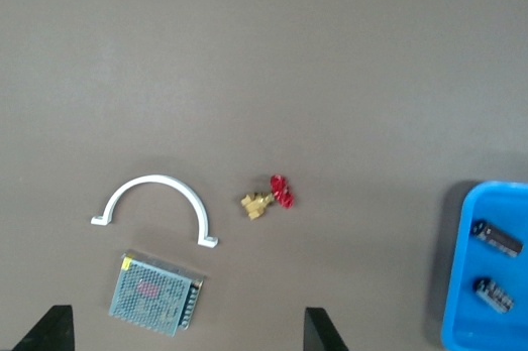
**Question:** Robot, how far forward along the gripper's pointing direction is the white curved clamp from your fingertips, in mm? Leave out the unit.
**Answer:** 428

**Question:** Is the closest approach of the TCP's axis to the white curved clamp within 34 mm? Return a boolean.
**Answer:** false

